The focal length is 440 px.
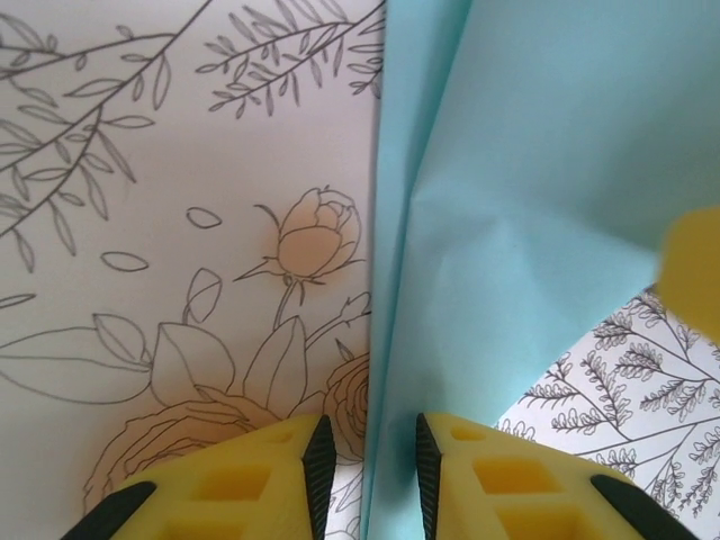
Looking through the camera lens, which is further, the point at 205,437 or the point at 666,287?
the point at 205,437

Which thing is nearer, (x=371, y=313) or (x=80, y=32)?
(x=80, y=32)

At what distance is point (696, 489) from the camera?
137 millimetres

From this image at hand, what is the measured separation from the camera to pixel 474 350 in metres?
0.10

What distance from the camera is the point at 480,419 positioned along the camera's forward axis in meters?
0.10

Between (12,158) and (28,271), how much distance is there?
0.02 m

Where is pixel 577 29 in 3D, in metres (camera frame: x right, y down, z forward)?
(0.041, -0.047, 0.084)

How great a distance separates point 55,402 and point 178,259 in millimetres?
33

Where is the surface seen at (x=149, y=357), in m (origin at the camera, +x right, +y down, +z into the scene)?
(-0.040, 0.016, 0.081)

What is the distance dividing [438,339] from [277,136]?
5.2 cm

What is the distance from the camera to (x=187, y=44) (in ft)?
0.25

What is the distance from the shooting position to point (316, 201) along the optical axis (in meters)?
0.09

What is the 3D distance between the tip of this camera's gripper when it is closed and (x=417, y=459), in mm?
12

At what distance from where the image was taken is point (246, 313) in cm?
8.6

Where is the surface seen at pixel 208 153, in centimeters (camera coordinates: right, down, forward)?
(-2.9, -2.2, 8.0)

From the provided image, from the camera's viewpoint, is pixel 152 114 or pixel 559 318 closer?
pixel 152 114

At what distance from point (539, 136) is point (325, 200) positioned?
1.75 inches

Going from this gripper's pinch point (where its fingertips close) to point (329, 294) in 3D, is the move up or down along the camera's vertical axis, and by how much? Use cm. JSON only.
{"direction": "up", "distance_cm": 2.9}

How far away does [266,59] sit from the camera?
8.1cm

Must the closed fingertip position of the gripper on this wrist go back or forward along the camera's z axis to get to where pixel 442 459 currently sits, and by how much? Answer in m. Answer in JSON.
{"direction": "back", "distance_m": 0.024}

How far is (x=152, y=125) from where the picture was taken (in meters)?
0.08

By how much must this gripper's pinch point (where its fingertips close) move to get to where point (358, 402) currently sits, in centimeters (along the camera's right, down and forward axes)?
(-0.3, -0.6, 0.2)

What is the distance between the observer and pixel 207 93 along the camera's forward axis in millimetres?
79

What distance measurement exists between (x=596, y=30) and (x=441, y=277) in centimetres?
5.7
